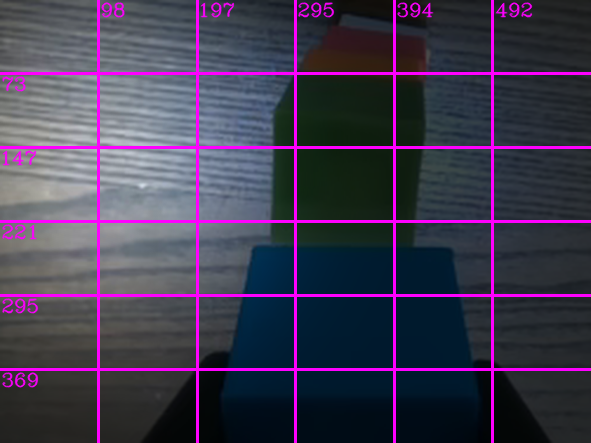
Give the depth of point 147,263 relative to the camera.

26.9 centimetres

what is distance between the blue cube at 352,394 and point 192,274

19.6 centimetres

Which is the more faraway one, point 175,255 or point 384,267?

point 175,255

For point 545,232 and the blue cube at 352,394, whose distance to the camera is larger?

point 545,232

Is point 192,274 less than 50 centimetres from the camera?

yes

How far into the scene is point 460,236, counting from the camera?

25.0 centimetres

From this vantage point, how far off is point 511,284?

25.5 centimetres

